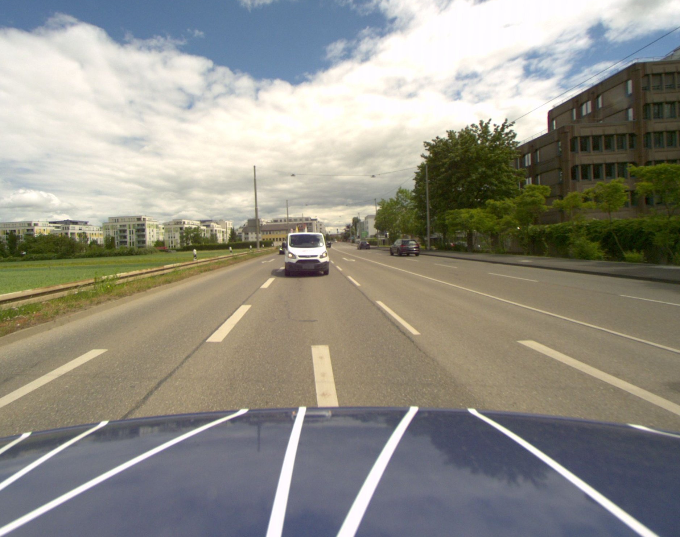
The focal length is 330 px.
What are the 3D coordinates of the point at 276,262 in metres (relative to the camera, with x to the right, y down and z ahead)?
(-4.99, -0.46, 24.83)

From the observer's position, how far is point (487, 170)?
34.8 m

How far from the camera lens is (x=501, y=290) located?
36.1 ft

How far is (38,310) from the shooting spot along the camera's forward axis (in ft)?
20.3

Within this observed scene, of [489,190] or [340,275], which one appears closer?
[340,275]

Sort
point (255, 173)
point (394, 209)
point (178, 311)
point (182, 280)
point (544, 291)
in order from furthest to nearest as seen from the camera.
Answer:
point (394, 209) → point (255, 173) → point (182, 280) → point (544, 291) → point (178, 311)

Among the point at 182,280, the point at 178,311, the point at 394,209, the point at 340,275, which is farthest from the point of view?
the point at 394,209

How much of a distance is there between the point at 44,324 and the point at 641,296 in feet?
46.9

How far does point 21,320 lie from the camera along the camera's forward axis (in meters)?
5.68

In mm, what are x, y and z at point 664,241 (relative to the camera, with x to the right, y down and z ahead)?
(13608, -1262, 15715)

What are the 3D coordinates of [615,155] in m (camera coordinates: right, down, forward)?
(28.56, -11.95, 37.41)

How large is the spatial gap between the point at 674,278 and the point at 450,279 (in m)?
6.76

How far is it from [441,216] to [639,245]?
20360mm

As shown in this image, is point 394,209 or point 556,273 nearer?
point 556,273

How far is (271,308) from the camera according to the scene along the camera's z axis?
326 inches

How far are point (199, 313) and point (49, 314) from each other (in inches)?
118

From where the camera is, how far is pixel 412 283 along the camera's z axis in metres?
12.7

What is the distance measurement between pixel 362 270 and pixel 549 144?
34.1 metres

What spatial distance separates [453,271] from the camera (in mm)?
17093

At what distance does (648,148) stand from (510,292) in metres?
40.6

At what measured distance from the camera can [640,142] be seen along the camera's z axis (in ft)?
123

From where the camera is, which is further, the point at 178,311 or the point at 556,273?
the point at 556,273

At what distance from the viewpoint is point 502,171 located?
37541mm
